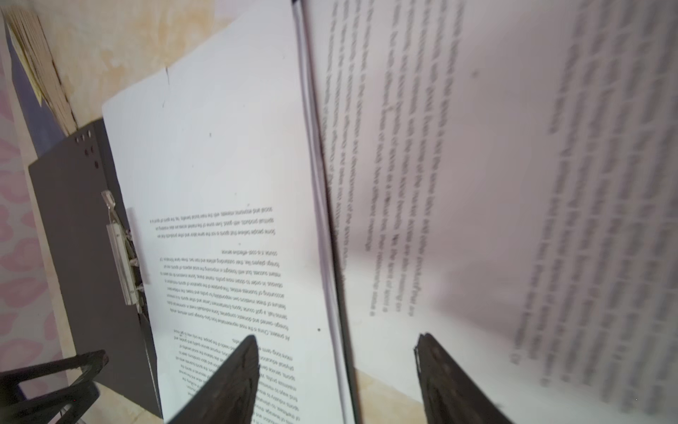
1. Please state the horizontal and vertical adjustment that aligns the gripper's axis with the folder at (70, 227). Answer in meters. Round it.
To center the folder at (70, 227) on the tool axis, the gripper moves 0.34 meters to the left and 0.06 meters down.
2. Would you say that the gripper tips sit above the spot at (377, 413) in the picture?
Yes.
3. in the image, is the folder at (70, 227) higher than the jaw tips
Yes.
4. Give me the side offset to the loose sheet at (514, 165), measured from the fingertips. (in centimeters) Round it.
Roughly 7 centimeters to the right for the loose sheet at (514, 165).
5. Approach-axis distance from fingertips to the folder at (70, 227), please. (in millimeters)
That'd be 204 millimeters.
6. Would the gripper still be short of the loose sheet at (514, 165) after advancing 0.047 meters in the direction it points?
no
